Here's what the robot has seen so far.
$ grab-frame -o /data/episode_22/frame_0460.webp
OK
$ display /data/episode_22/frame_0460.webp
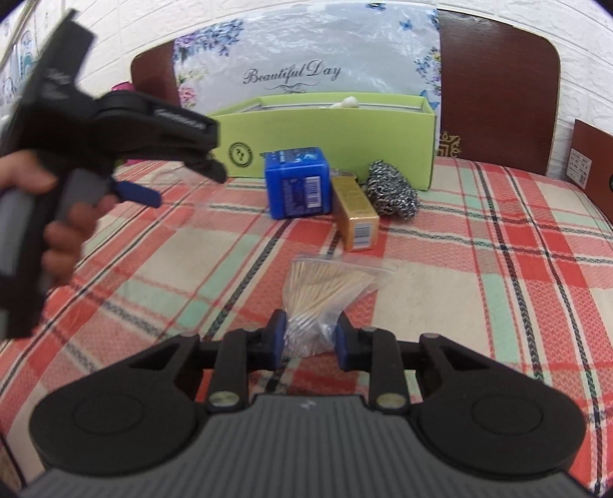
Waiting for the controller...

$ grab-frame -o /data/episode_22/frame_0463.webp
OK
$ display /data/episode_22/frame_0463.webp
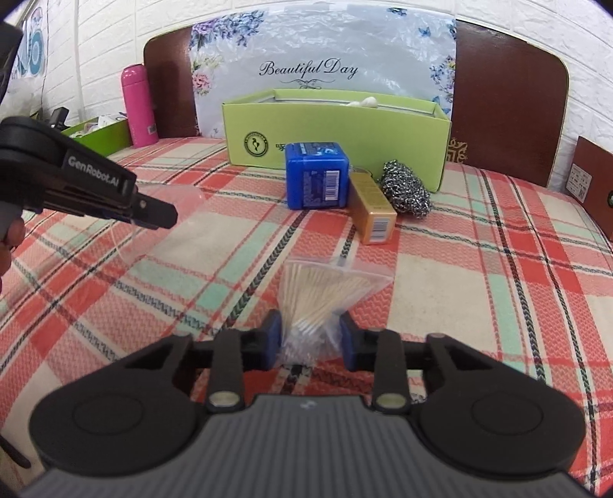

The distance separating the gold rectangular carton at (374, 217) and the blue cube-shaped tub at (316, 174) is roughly 71 mm.
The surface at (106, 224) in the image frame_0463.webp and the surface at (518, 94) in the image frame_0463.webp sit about 612 mm from each other.
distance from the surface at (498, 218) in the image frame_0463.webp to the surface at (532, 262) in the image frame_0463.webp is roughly 77 mm
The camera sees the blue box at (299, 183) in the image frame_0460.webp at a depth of 252 mm.
